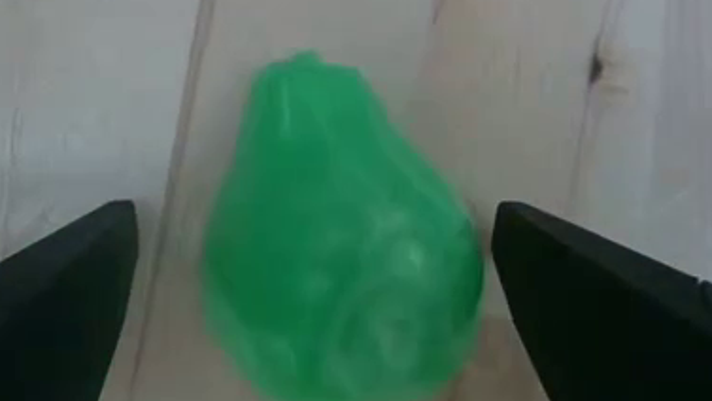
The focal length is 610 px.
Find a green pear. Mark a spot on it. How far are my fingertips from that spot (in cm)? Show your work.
Where the fingertips would meet: pixel (326, 228), depth ≈ 11.0 cm
Green pear: pixel (344, 244), depth ≈ 9.3 cm
Forward = object depth − fingertip depth = 9.3 − 11.0 = -1.7 cm
Right of the fingertips ≈ 0.1 cm
Down from the fingertips ≈ 0.0 cm
Total distance = √(forward² + right² + down²) = √((-1.7)² + 0.1² + 0.0²) = 1.7 cm
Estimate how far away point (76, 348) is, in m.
0.079
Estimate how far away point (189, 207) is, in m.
0.110
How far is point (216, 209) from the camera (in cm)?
10.8
